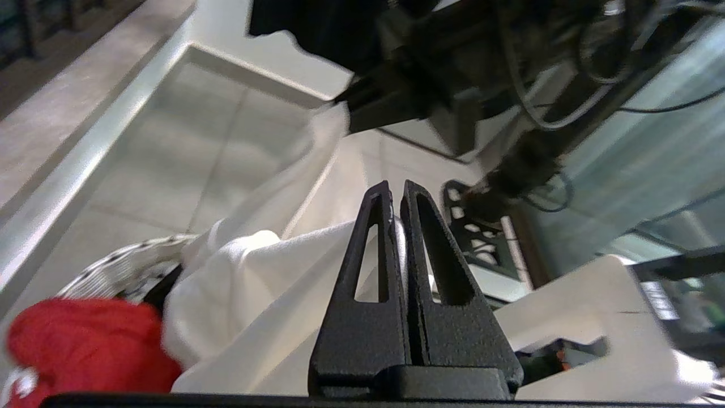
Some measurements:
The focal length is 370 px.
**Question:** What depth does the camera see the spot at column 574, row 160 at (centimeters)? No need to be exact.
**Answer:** 158cm

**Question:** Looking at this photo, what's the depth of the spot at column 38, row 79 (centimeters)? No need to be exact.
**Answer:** 67cm

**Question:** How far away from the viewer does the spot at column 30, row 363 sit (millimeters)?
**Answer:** 390mm

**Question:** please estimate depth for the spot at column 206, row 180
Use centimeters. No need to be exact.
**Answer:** 109cm

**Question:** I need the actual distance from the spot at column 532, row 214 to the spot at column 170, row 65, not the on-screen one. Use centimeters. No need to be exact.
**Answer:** 153cm

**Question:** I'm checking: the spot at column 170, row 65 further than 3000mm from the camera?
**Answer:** no

